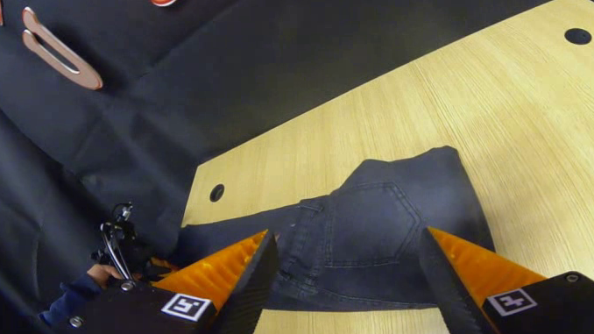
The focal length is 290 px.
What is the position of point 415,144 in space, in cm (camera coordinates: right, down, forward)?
(17.6, -3.5, 39.2)

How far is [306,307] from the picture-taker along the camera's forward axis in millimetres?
345

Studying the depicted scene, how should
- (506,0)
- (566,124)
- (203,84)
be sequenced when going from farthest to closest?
1. (203,84)
2. (506,0)
3. (566,124)

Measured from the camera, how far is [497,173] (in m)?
0.282

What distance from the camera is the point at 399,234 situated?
29.4cm

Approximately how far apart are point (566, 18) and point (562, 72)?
16.9cm

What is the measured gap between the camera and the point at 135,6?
33.7cm

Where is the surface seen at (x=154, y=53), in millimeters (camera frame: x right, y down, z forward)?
(-278, -221, 440)

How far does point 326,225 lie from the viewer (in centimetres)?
36.4

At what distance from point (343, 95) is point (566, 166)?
17.28 inches

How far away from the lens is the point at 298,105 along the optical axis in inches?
23.06

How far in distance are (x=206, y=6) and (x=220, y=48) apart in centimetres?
9.5

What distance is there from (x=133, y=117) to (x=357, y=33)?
60.8 cm

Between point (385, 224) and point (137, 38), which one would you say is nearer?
point (385, 224)

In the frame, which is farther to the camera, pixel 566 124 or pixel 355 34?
pixel 355 34

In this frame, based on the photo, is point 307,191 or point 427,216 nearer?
point 427,216

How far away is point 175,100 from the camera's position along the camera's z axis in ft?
1.859

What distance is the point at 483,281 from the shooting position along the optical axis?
8.5cm

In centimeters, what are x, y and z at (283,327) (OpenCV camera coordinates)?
(-3.2, 27.7, 36.1)

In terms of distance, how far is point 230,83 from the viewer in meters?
0.518

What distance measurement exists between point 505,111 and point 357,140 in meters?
0.251

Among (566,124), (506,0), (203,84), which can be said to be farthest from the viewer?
(203,84)

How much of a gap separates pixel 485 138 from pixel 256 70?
1.334 ft
